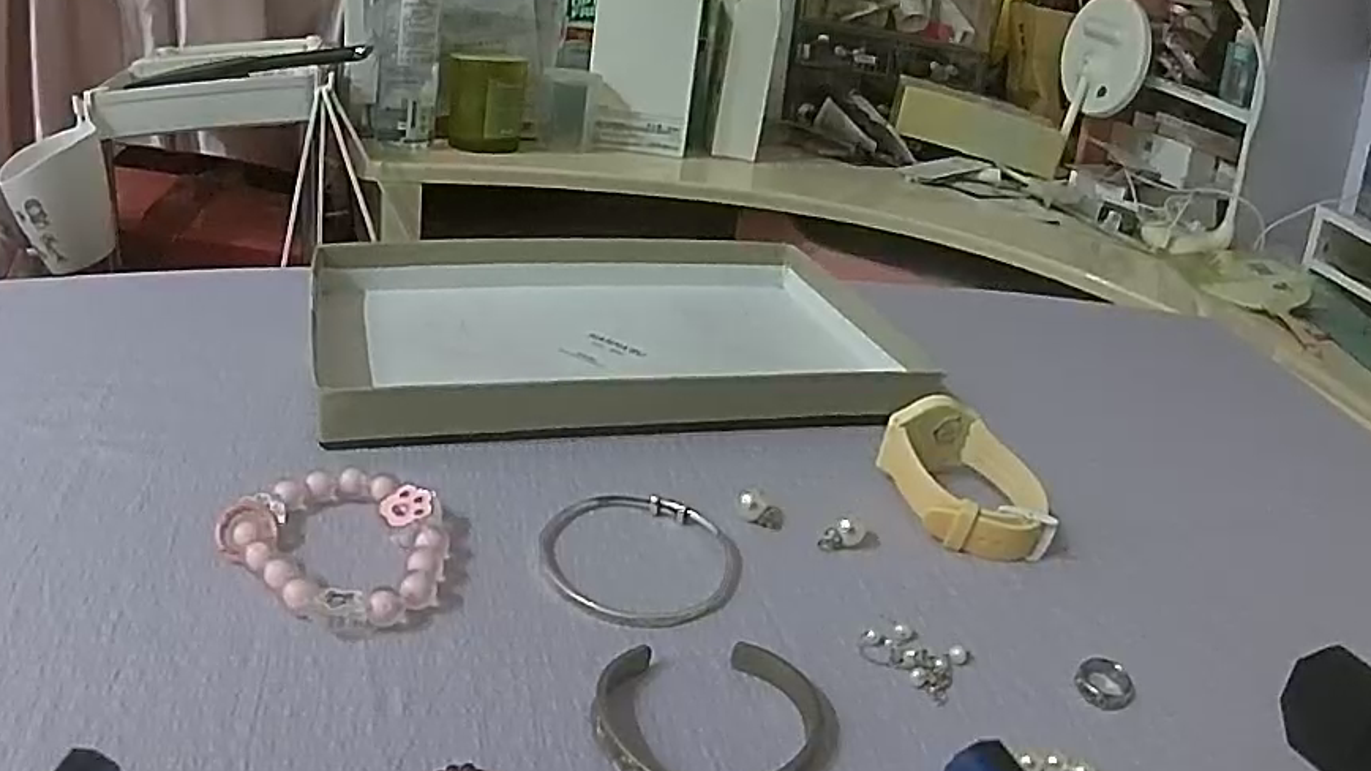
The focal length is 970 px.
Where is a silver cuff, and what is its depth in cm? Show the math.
Pixel: (664, 509)
Edge pixels: (540, 561), (741, 561)
Apparent size = 741 - 540 = 201 px
Actual size ≈ 7.3 cm
Depth = focal length * actual size / apparent size = 970 * 7.3 / 201 = 35.2 cm
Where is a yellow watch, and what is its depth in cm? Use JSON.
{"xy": [935, 432], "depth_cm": 39.2}
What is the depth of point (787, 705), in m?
0.286
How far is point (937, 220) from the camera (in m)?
0.879
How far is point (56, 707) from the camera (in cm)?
26.1
